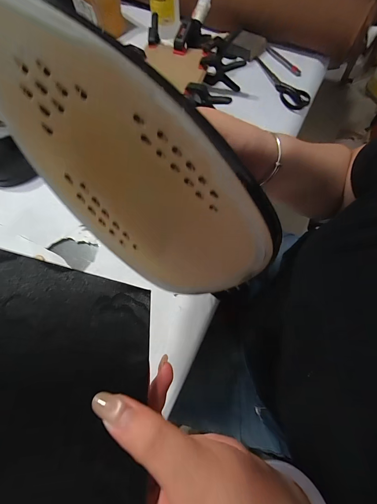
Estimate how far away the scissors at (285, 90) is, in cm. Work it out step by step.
Edge pixels: (254, 59), (310, 100)
Physical span across the view ≈ 17.4 cm
Apparent span = √((310 − 254)² + (100 − 59)²) = 69 px
Focal length ≈ 250 px
Depth = focal length × physical span ÷ apparent span = 250 × 17.4 ÷ 69 = 63.0 cm
